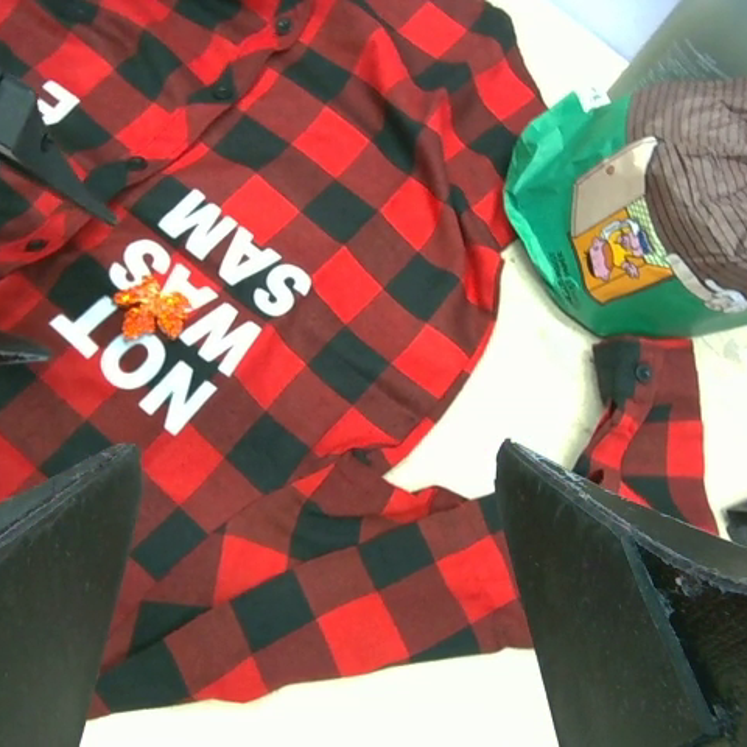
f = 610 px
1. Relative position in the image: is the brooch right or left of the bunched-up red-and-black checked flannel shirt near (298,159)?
left
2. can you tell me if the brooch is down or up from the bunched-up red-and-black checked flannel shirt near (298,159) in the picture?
down
